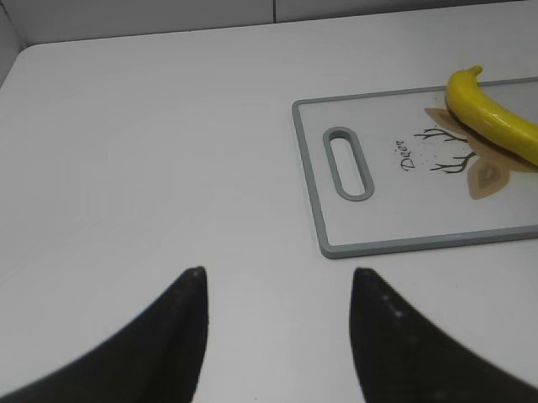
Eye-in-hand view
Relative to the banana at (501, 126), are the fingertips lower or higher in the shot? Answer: Lower
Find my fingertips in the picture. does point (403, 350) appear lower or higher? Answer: Lower
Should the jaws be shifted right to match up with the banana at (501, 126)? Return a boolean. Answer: True
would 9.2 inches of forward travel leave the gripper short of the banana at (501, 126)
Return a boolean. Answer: True
